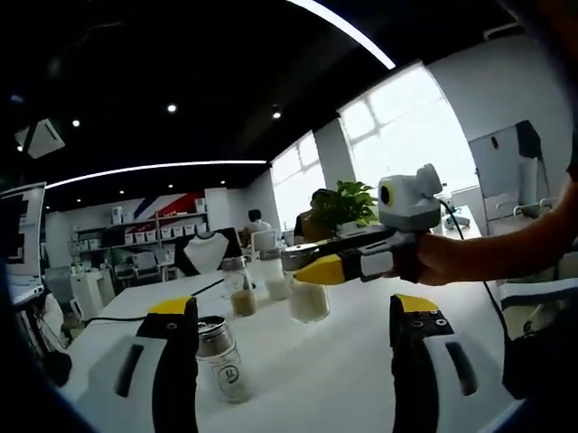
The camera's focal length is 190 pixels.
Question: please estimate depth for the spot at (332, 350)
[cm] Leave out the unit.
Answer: 18.5

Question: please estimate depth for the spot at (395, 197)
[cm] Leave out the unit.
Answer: 18.9

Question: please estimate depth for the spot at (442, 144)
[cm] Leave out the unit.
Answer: 163.7

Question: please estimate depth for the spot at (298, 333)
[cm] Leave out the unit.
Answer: 24.5

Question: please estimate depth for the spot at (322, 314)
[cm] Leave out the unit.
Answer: 19.6

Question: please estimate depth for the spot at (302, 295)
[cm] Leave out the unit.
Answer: 19.7

